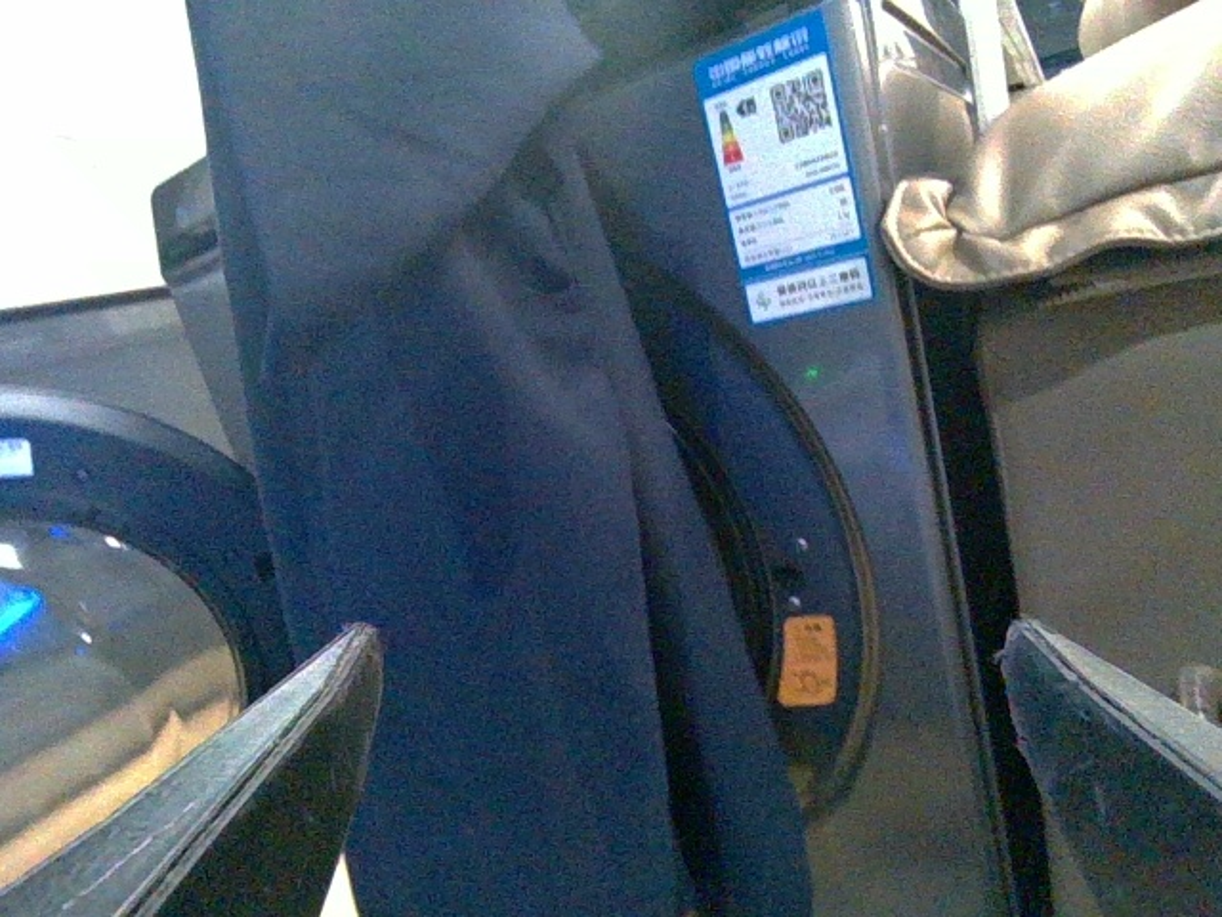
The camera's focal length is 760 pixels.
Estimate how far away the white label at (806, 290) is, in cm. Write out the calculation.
Real span ≈ 5.9 cm
Edge pixels: (750, 303), (867, 277)
Span in the image = √((867 - 750)² + (303 - 277)²) = 120 px
Distance = focal length · real span / span in the image = 760 · 5.9 / 120 = 37.4 cm
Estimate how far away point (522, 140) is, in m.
0.273
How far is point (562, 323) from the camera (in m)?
0.295
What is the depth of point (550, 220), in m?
0.298
